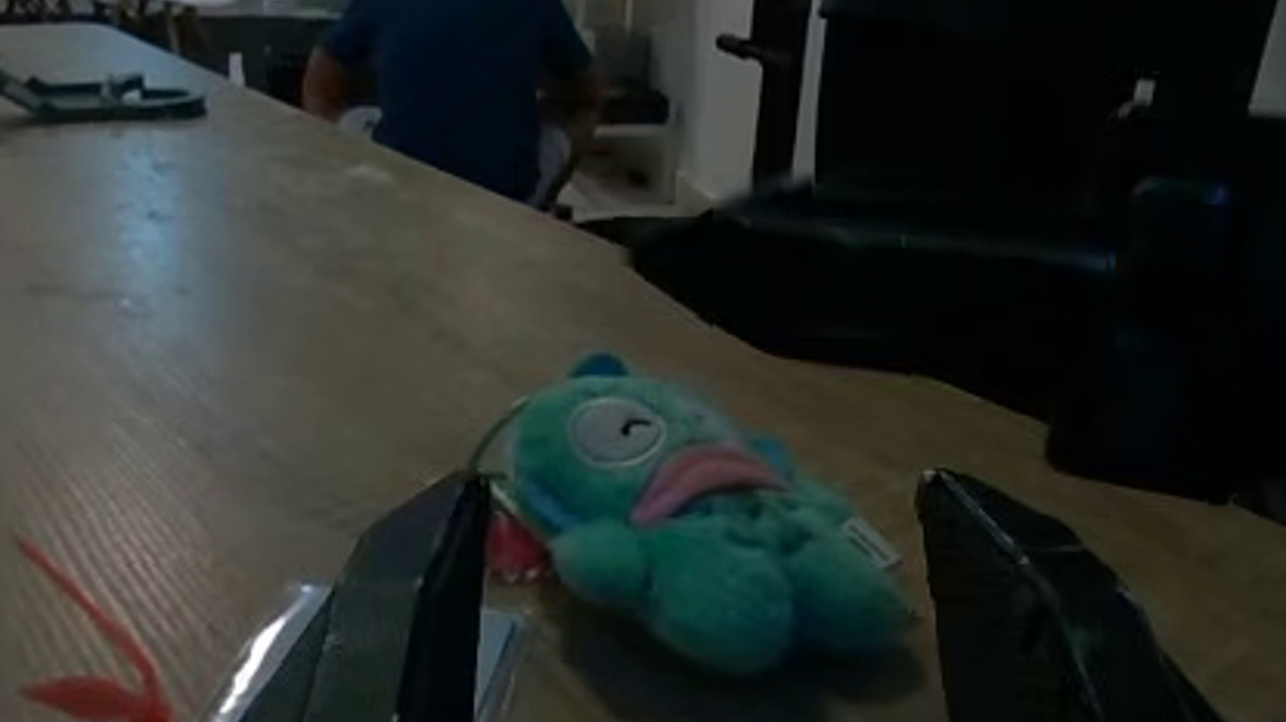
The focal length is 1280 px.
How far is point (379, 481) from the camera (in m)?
0.392
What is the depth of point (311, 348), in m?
0.505
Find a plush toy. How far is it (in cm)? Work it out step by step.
Pixel: (670, 519)
Opposite edges: (512, 422), (889, 643)
Apparent span = √((889 - 512)² + (643 - 422)²) = 437 px
Physical span ≈ 11.8 cm
Depth = focal length × physical span / apparent span = 1280 × 11.8 / 437 = 34.6 cm
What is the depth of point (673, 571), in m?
0.299
